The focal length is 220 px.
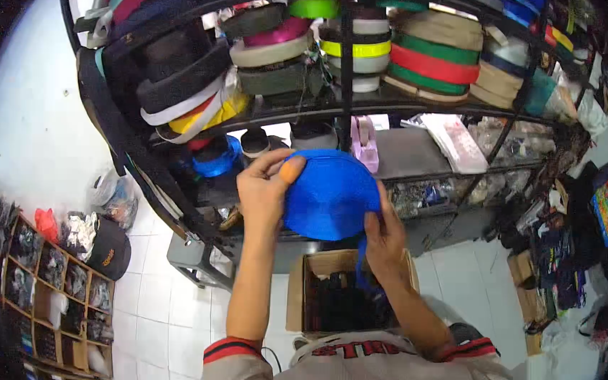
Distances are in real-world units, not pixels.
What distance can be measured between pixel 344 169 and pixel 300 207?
0.252ft

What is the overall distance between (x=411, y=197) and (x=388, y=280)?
558 mm

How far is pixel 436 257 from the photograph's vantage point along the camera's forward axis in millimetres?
1348

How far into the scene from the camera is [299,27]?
0.309 metres

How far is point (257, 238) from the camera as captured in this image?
268mm

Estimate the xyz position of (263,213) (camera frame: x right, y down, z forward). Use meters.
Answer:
(-0.050, 0.028, 0.263)

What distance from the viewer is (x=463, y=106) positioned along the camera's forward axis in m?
0.448

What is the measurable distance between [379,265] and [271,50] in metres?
0.406

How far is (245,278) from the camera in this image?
28.1 centimetres

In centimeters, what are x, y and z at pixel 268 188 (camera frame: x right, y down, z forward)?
(-4.2, -0.2, 26.0)

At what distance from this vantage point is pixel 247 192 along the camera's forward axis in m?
0.273

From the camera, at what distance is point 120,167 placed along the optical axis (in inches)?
18.36

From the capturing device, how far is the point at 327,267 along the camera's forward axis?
0.844m

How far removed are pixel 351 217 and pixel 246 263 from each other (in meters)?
0.157

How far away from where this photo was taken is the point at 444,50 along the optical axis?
1.120 feet

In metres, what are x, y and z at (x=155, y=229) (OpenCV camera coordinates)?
(-1.485, 0.386, 1.804)
